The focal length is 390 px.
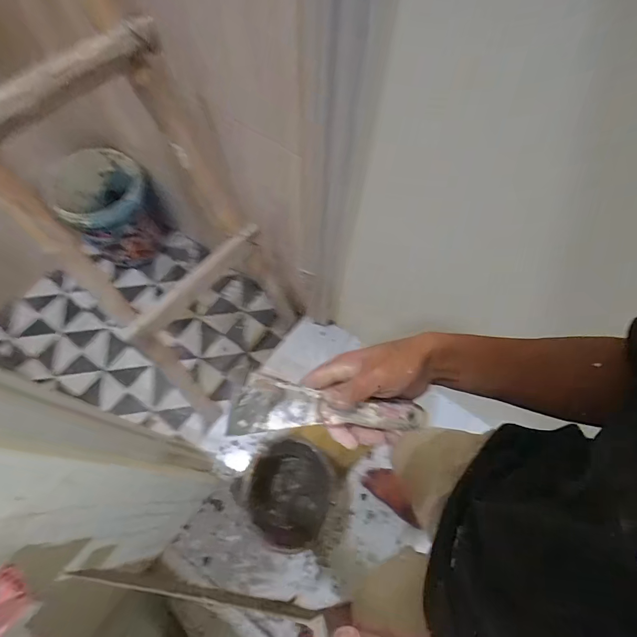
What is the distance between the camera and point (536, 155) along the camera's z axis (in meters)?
0.527

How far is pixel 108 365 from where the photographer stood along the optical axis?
1.539m

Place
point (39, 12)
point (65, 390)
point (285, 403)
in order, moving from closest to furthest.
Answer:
1. point (285, 403)
2. point (39, 12)
3. point (65, 390)

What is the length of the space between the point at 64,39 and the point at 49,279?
0.837m

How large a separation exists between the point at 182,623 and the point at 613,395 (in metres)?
1.258

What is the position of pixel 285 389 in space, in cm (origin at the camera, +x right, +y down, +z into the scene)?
(-3.2, 6.9, 38.2)

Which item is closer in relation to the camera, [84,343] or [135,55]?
[135,55]

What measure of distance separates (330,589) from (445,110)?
1.272 metres

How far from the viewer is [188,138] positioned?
0.959m

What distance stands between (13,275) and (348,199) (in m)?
1.306

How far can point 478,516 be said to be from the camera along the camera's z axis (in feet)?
1.314

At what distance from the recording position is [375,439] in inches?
15.62

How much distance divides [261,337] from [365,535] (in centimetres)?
78.1

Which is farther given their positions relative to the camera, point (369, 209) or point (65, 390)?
point (65, 390)

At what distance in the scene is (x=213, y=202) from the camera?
1068 millimetres

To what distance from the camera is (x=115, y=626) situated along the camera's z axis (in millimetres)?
1057

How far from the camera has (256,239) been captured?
1157 mm

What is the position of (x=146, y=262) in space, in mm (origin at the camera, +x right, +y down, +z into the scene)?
(-713, -232, 1637)

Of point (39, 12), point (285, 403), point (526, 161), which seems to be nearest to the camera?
point (285, 403)

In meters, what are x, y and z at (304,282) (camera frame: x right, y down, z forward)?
(-0.048, -0.121, 1.309)

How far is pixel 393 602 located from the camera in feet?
2.364

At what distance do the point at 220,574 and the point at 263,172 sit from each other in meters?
1.171

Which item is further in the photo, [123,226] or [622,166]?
[123,226]
